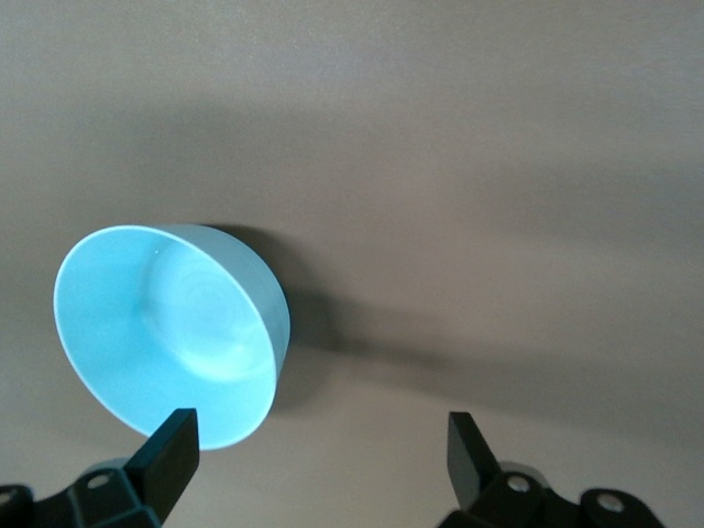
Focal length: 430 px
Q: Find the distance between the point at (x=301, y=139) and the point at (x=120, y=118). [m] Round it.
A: I'd say 0.10 m.
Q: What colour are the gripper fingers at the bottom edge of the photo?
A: The gripper fingers are black.
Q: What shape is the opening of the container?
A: The container's opening is round.
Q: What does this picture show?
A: A light blue, empty cup-like container sits on a plain greyish surface, with two black gripper fingers reaching in from the bottom edge.
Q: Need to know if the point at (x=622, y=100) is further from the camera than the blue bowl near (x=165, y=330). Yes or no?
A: No
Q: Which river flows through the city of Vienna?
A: The Danube
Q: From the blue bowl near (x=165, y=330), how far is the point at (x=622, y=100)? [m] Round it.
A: That's roughly 0.25 m.
